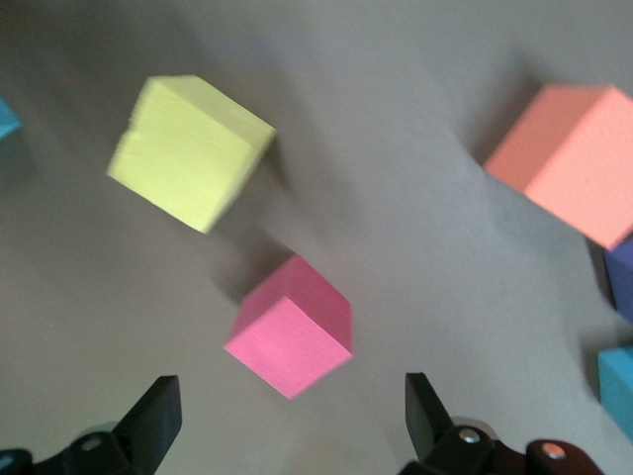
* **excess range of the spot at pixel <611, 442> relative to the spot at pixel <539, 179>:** 13.7 centimetres.
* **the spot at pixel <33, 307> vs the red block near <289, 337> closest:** The red block near <289, 337>.
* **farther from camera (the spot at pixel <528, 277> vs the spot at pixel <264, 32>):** The spot at pixel <528, 277>.
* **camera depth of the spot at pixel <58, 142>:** 26.1 centimetres.
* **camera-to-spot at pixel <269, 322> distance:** 24.1 centimetres.
